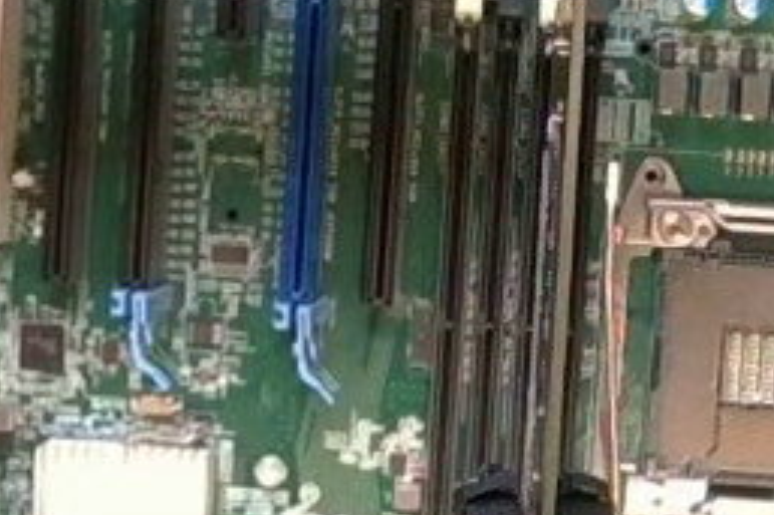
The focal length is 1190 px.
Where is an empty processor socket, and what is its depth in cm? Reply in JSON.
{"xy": [757, 356], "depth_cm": 29.9}
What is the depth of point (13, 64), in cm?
30.0
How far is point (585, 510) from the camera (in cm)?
15.1
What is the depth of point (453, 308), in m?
0.301
